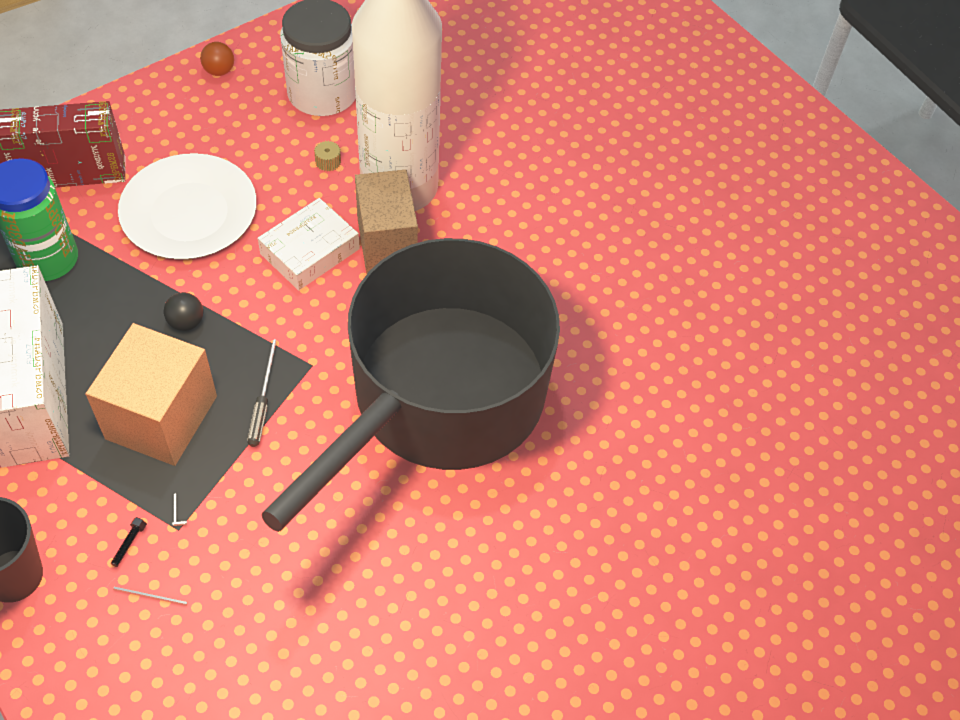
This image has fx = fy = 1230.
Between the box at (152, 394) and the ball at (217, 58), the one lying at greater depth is the ball.
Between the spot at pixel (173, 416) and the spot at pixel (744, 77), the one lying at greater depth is the spot at pixel (744, 77).
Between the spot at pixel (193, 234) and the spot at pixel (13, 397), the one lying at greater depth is the spot at pixel (193, 234).
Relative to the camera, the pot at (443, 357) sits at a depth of 1.27m.
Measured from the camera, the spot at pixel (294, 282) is 1.30m away.
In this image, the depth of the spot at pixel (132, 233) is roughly 1.32m.
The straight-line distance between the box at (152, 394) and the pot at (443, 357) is 0.30m.
